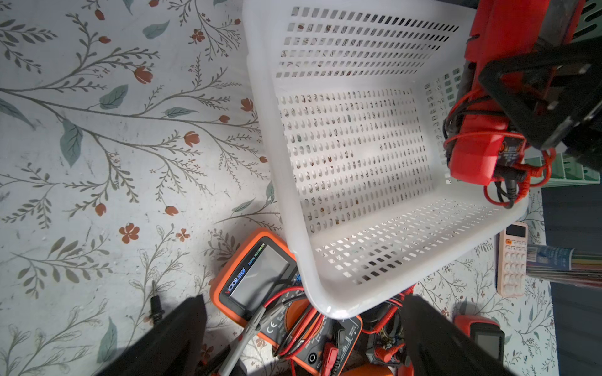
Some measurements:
Prompt: How far ahead along the tool axis is the white perforated basket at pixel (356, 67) from the TCP? Use a full sentence.
Response: The fingertips would draw level with the white perforated basket after a forward move of 254 mm.

Prompt: How far does the arm still need to advance before the fingertips are even with the orange Victor multimeter at pixel (260, 270)? Use a full sentence.
Response: Looking down the gripper's axis, the fingertips are behind the orange Victor multimeter at pixel (260, 270) by 88 mm.

Prompt: Along the approach direction, how far is the red multimeter at pixel (477, 326) past the fingertips? Use a full sentence.
Response: Counting only the direction the gripper points, the red multimeter at pixel (477, 326) is ahead of the jaw tips by 145 mm.

Prompt: Compared with the jaws, is the white perforated basket on the left or the right? Use a full sentence.
Response: With the gripper as reference, the white perforated basket sits to the right.

